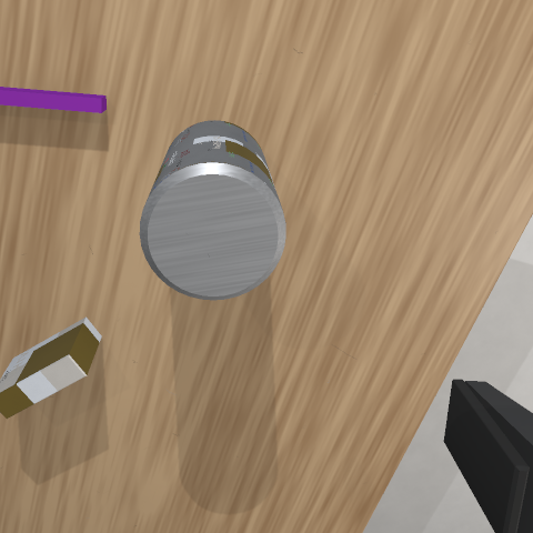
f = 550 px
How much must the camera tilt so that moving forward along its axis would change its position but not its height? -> roughly 66 deg
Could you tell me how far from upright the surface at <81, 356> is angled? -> roughly 0 deg
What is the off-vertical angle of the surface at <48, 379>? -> roughly 90 deg
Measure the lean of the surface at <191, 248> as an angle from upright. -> roughly 90 deg
